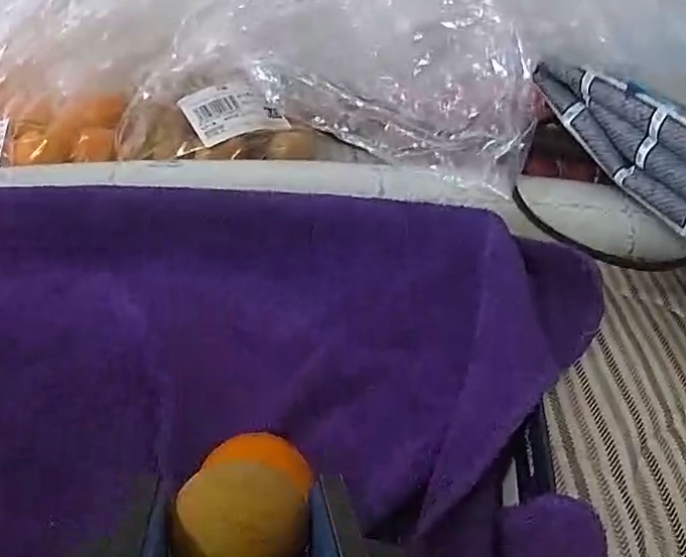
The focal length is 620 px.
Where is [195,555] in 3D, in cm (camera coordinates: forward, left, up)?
(9.9, 2.5, -4.8)

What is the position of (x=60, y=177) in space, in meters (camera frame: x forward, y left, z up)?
(0.273, 0.132, 0.050)

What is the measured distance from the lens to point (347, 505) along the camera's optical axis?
0.10 m

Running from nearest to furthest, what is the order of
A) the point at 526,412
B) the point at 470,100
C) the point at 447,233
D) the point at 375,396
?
the point at 526,412
the point at 375,396
the point at 447,233
the point at 470,100

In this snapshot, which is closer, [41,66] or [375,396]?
[375,396]

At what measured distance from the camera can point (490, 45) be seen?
266mm

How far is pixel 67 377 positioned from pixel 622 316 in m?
0.23

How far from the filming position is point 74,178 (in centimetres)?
27.0

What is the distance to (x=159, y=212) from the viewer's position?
25.3cm

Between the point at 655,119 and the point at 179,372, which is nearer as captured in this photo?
the point at 179,372

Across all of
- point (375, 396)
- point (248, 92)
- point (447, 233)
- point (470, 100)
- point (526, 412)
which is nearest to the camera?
point (526, 412)

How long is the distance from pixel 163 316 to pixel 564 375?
156 millimetres

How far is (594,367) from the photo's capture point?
23.2 centimetres

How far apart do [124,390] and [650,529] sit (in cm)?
18.3

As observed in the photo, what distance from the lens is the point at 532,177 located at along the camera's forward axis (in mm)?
297

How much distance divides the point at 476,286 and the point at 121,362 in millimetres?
133

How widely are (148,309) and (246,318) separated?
0.128ft

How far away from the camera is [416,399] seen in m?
0.20

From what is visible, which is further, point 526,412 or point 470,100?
point 470,100

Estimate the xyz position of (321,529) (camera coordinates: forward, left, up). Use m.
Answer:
(0.101, 0.003, -0.043)

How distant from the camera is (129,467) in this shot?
6.89 inches

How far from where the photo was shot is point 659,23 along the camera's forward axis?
9.56 inches

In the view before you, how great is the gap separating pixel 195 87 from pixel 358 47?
8.8 cm
